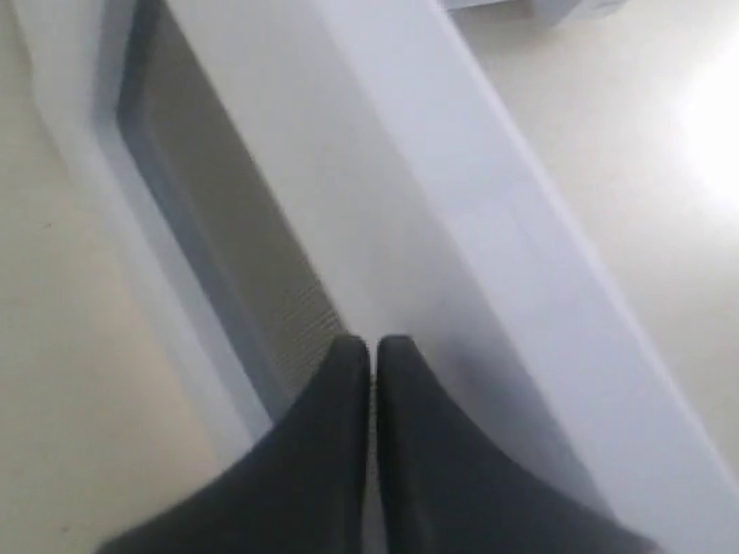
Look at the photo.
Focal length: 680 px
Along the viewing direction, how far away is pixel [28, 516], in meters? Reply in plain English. From the viewpoint of this photo, pixel [28, 516] is 0.303m away.
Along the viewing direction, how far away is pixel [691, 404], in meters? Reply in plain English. From the viewpoint of this photo, pixel [691, 404] is 0.459m away.
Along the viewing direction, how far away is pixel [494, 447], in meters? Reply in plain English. From the viewpoint of this photo, pixel [494, 447] is 0.079m away.
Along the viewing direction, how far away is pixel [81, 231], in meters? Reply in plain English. From the viewpoint of this photo, pixel [81, 231] is 0.349m away.
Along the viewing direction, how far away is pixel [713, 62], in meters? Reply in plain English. From the viewpoint of this photo, pixel [713, 62] is 0.601m away.
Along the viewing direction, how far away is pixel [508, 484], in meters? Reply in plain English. From the viewpoint of this photo, pixel [508, 484] is 0.069m away.
